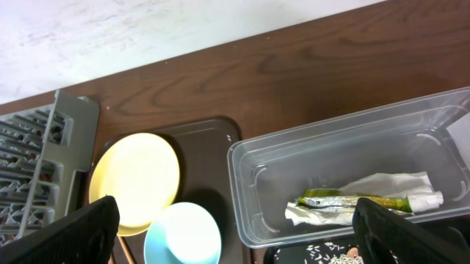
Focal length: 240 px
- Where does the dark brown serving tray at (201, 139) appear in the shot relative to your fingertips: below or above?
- above
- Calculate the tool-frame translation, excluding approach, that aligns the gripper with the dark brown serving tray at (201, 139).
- left: 61 mm / down: 131 mm
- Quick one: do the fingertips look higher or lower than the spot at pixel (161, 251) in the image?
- higher
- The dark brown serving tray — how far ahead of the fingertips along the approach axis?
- approx. 331 mm
